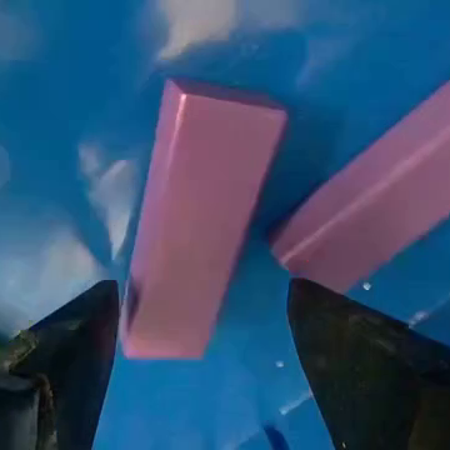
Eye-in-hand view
**Operator here: in the gripper camera, should I jog up or down to aim at the pink block located at (199, 214)?**
Up

**Which way, and how far, should the hand shift sideways to be centered on the pink block located at (199, 214), in millimetres?**
3 mm to the left

